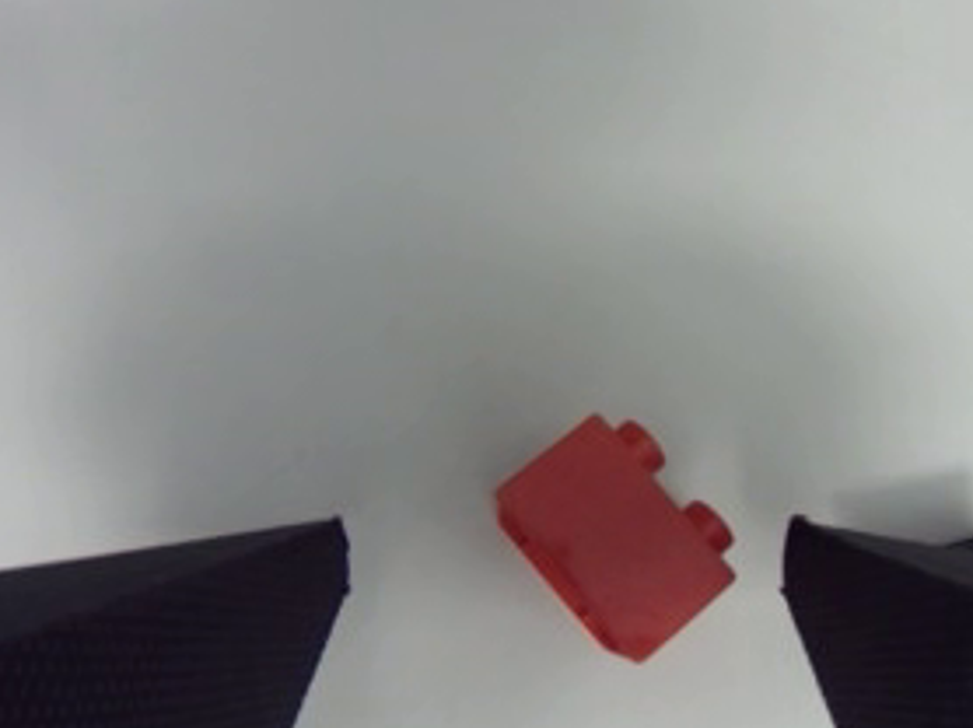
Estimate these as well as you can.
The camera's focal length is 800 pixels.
Prompt: How much distance separates the camera from the red brick at (617, 533), in centimetres?
Response: 10.7

Prompt: What does the red brick at (617, 533) measure lengthwise, in centimetres?
Response: 3.1

Prompt: Set the gripper width for the red brick at (617, 533): how wide is it, in centimetres?
Response: 2.1

